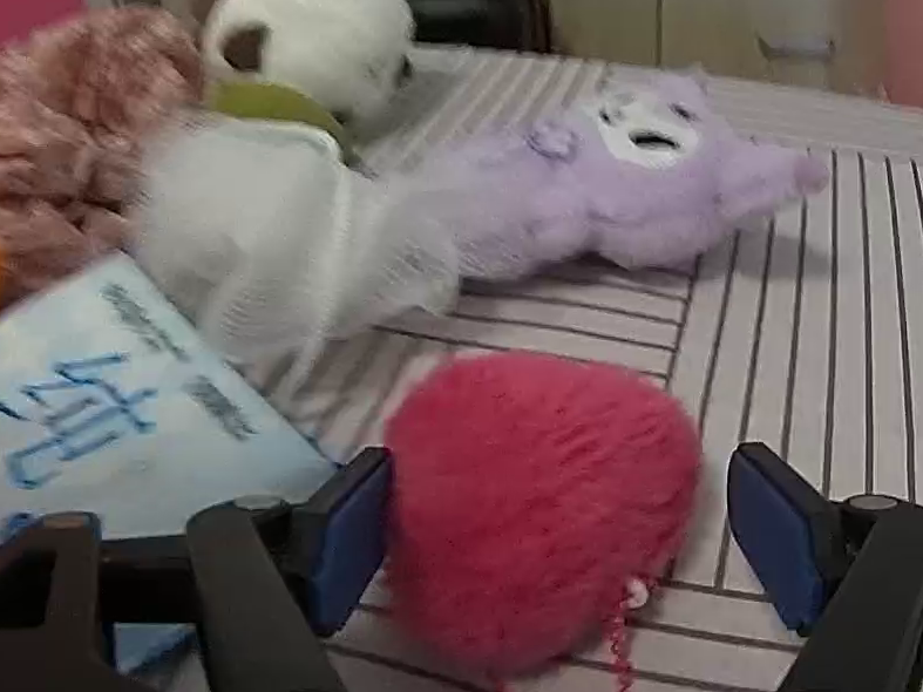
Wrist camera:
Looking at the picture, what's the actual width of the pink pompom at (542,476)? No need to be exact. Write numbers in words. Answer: Five centimetres.
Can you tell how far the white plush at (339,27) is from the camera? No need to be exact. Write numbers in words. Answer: Twenty-nine centimetres.
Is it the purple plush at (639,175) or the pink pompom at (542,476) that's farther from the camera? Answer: The purple plush.
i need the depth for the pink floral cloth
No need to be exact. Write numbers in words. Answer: Twenty-three centimetres.
